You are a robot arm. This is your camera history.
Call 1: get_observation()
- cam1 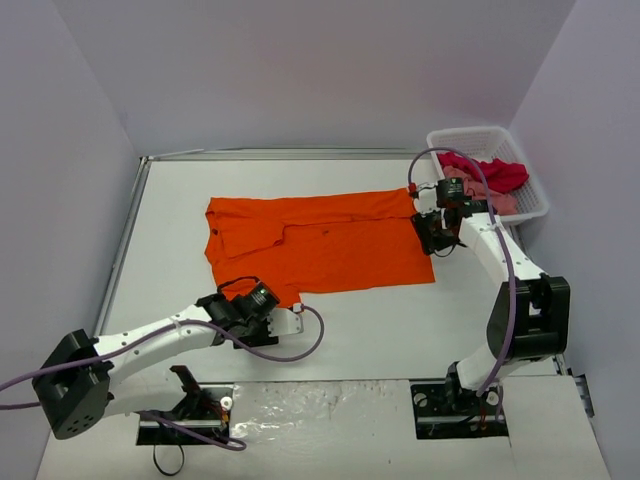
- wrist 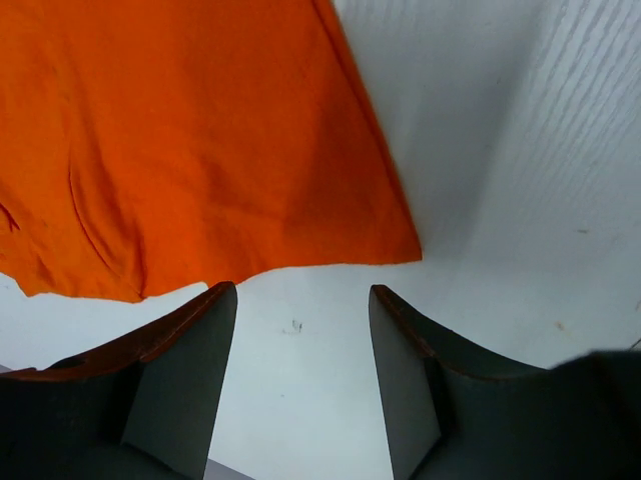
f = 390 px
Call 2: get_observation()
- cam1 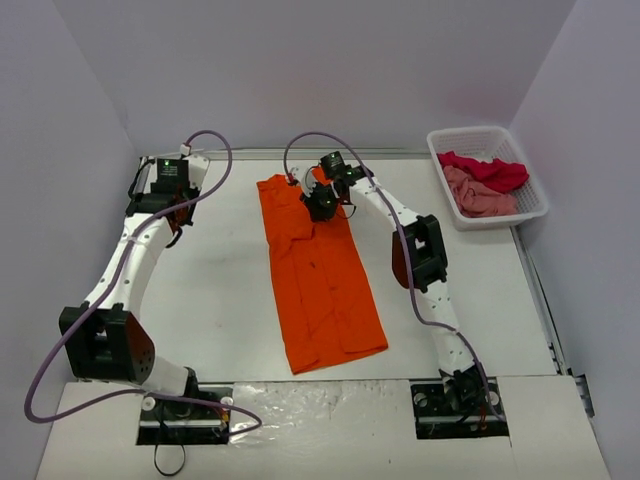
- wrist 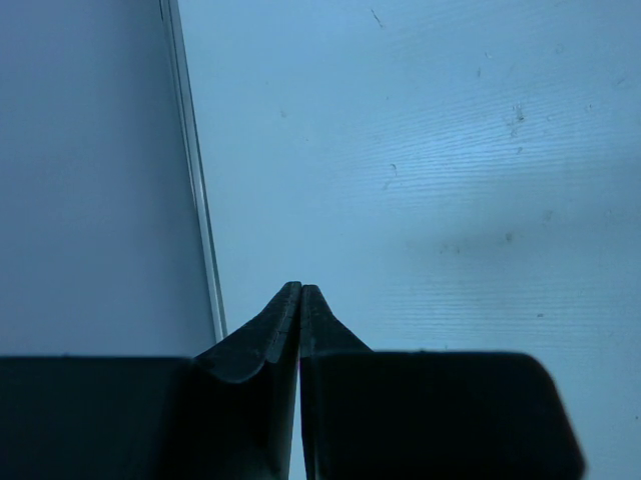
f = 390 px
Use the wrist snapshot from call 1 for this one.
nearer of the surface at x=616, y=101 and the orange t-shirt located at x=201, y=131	surface at x=616, y=101
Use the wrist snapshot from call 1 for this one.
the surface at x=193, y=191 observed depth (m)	0.18
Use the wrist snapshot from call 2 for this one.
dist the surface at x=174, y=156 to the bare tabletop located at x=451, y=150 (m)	0.30
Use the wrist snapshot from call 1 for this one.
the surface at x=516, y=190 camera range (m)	0.13
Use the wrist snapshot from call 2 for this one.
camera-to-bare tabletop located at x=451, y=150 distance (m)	0.30
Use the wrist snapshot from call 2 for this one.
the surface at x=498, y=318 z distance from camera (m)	0.30
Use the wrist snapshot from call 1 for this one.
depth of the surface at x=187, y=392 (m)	0.10
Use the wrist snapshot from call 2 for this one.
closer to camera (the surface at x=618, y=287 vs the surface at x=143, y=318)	surface at x=618, y=287
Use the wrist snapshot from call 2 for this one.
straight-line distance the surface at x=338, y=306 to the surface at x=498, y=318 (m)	0.13
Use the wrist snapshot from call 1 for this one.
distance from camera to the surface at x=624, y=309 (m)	0.14
